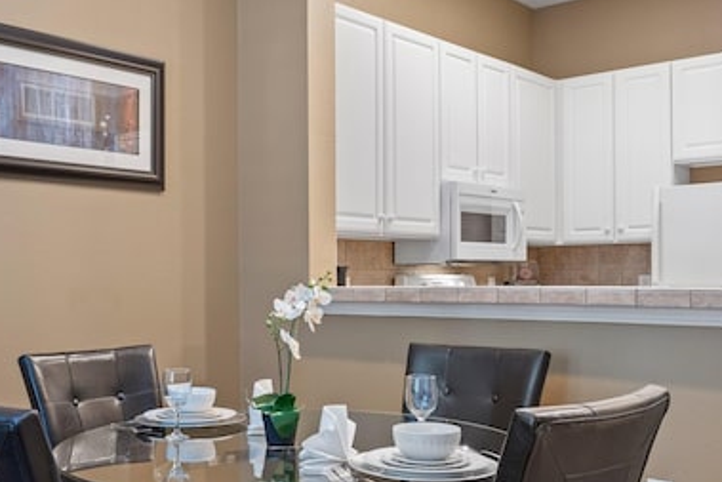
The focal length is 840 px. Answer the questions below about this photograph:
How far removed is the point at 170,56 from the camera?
134 inches

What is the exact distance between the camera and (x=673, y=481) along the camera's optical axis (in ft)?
8.22

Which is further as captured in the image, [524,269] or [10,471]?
[524,269]

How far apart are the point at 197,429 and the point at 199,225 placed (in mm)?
1497

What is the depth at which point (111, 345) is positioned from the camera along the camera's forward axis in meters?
3.10

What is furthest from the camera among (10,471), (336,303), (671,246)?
(671,246)

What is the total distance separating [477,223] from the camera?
15.0 feet

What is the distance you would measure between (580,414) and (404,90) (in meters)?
3.03

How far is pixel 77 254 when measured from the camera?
3004mm

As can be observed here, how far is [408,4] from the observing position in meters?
4.72

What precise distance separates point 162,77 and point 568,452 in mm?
2512

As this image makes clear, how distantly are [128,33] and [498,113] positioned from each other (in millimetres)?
2355

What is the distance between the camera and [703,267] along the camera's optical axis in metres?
4.53

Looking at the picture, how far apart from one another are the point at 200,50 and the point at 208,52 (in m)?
0.04

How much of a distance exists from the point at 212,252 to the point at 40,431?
2.30m

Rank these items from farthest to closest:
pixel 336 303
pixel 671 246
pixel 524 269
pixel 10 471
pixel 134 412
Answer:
pixel 524 269
pixel 671 246
pixel 336 303
pixel 134 412
pixel 10 471

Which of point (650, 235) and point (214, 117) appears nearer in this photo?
point (214, 117)

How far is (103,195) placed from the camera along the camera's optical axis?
3107 mm

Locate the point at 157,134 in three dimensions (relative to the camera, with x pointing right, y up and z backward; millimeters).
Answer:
(-816, 427, -3305)

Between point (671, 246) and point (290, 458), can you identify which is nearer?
point (290, 458)

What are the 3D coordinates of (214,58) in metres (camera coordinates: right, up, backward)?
(-0.63, 0.79, -3.60)

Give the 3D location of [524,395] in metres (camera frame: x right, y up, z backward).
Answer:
(0.46, -0.44, -2.42)

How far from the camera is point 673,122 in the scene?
5002 mm
